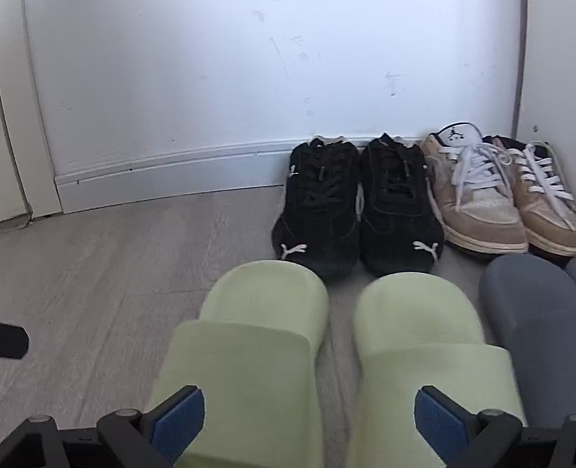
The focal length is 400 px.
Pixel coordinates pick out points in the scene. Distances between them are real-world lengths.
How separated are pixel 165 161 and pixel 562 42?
0.577 metres

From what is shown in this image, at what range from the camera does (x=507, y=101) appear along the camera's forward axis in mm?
535

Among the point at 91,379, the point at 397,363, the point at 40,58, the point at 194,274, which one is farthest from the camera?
the point at 40,58

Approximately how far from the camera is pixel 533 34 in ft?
1.477

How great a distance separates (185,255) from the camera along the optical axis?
1.412ft

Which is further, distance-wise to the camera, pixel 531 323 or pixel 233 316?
pixel 233 316

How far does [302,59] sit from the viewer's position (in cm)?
50.9

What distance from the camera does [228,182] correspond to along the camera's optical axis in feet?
1.898

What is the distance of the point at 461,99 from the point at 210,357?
1.738ft

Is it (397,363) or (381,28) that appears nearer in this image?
(397,363)

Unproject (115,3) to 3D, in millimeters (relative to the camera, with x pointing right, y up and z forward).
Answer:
(-238, 328, 450)

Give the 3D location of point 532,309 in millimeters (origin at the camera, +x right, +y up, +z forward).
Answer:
(190, -53, 265)

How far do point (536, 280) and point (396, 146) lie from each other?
210mm

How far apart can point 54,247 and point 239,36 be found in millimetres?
377

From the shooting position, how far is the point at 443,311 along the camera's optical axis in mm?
274

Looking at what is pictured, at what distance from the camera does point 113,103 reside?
0.519 metres

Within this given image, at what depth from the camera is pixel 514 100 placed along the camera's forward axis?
1.751 feet

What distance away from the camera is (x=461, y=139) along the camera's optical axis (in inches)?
17.94

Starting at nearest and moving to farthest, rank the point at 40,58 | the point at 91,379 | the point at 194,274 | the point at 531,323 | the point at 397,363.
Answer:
the point at 397,363, the point at 531,323, the point at 91,379, the point at 194,274, the point at 40,58

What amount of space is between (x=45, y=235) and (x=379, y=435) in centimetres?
55.6

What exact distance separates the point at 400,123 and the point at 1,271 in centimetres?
60.2

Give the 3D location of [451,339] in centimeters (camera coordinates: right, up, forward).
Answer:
(11.3, -7.1, 25.1)

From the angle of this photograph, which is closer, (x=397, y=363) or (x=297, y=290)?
(x=397, y=363)
